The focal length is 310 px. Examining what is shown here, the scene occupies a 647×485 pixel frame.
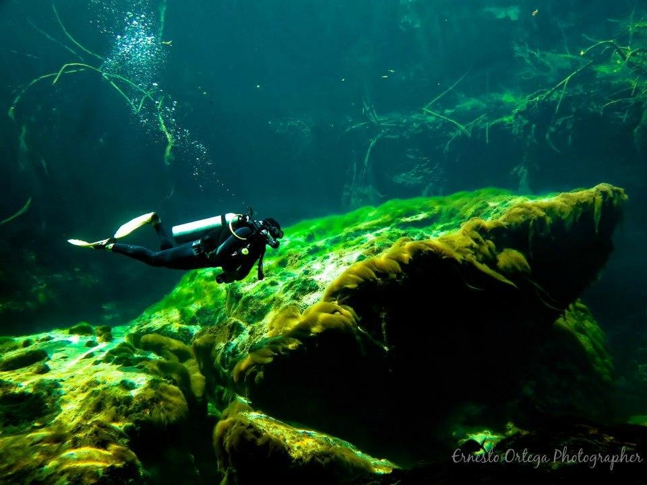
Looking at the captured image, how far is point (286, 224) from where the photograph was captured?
20469 millimetres

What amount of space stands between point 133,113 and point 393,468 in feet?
55.0

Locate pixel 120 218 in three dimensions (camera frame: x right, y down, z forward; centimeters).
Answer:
(-906, -107, 1366)

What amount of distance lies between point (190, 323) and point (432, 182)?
52.3 ft

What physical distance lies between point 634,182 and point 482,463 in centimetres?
1723

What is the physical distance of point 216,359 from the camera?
4.33m

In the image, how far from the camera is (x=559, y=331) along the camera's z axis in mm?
4879

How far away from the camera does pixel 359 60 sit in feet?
66.3

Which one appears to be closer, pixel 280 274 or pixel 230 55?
pixel 280 274

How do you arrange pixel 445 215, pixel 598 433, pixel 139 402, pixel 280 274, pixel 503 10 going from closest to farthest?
pixel 598 433, pixel 139 402, pixel 280 274, pixel 445 215, pixel 503 10

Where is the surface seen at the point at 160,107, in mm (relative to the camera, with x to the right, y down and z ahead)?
(-8528, -7081, 16047)

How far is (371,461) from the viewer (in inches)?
112

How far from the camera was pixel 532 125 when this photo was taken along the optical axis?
50.4ft

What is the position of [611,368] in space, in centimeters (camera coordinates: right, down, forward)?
(484, 211, 514)

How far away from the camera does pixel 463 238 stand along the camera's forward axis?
4074mm

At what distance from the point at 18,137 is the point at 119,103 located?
4021 millimetres

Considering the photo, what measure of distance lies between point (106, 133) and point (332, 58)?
1440cm

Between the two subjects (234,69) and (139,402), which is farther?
(234,69)

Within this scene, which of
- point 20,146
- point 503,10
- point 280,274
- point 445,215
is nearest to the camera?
point 280,274

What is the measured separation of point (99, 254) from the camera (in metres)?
12.5

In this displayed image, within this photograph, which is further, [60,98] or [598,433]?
[60,98]

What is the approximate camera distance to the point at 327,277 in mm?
4914

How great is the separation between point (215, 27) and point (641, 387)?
2378 centimetres
